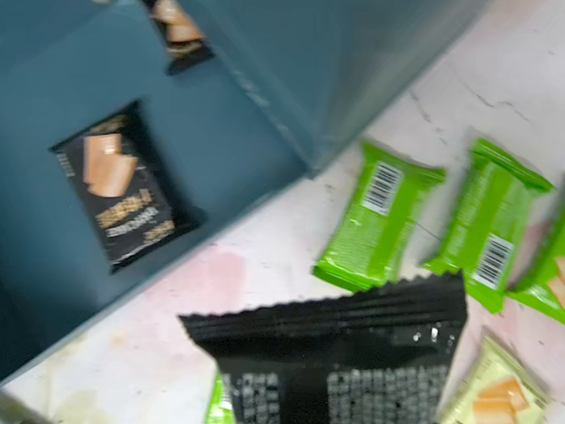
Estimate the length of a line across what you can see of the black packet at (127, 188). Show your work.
Physical size ≈ 6.9 cm
Opposite edges: (95, 124), (156, 246)
Size in the image = sqrt((156 - 95)^2 + (246 - 124)^2) = 136 px
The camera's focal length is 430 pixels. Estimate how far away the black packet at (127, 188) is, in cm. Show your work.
Depth = focal length * physical size / size in the image = 430 * 6.9 / 136 = 21.8 cm
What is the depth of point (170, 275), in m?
0.25
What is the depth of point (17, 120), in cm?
24.5
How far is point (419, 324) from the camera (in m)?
0.08
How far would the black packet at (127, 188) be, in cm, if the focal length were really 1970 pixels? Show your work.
Depth = focal length * physical size / size in the image = 1970 * 6.9 / 136 = 99.9 cm
